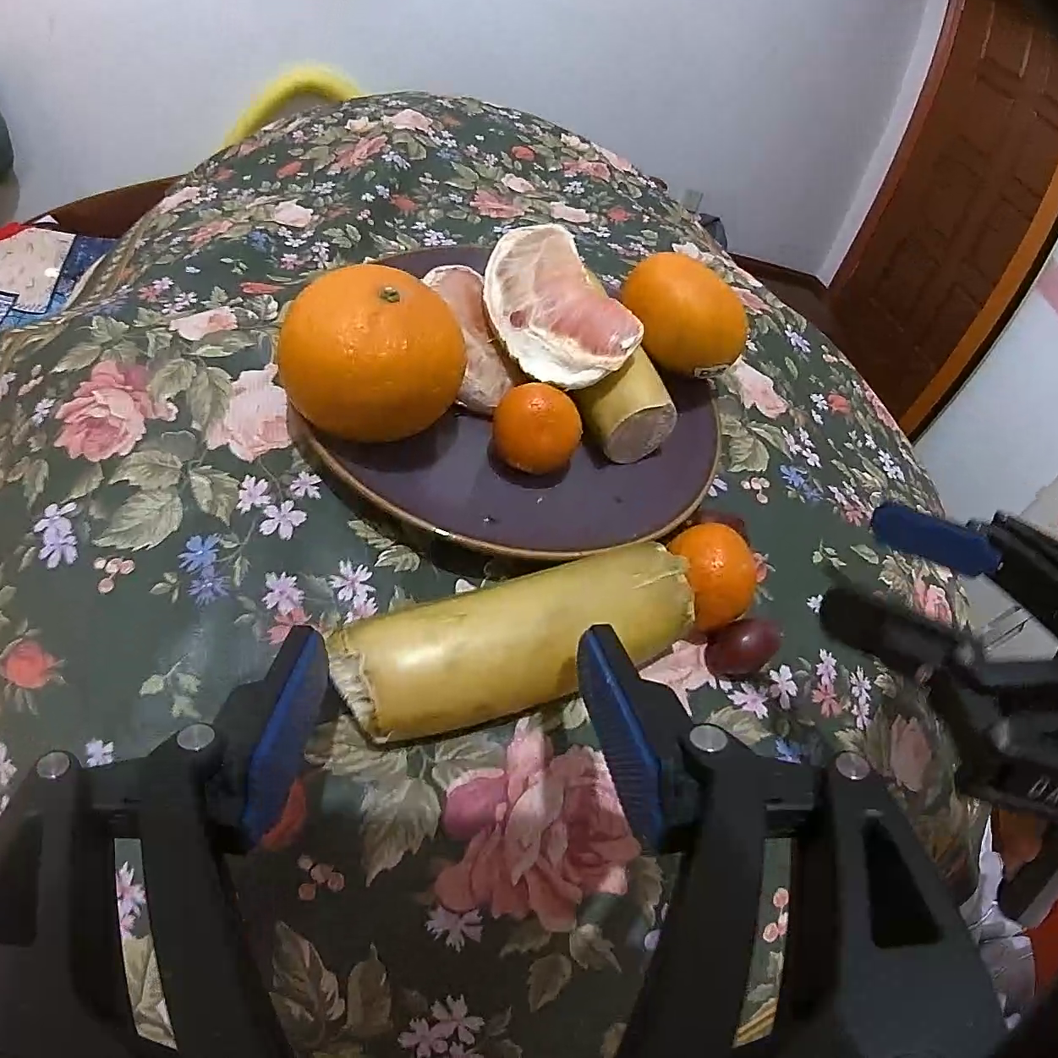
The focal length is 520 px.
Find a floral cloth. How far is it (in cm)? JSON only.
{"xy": [116, 484], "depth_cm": 16.3}
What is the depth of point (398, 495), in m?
0.171
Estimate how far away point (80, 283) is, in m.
0.397
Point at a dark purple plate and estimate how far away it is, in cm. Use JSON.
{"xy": [539, 501], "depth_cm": 19.3}
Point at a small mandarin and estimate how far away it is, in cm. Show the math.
Position in the image: (536, 429)
Endpoints: (537, 382), (537, 475)
Apparent size = 475 - 382 = 93 px
Actual size: about 3.4 cm
Distance from the camera = focal length * actual size / apparent size = 520 * 3.4 / 93 = 19.0 cm
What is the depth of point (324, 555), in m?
0.168
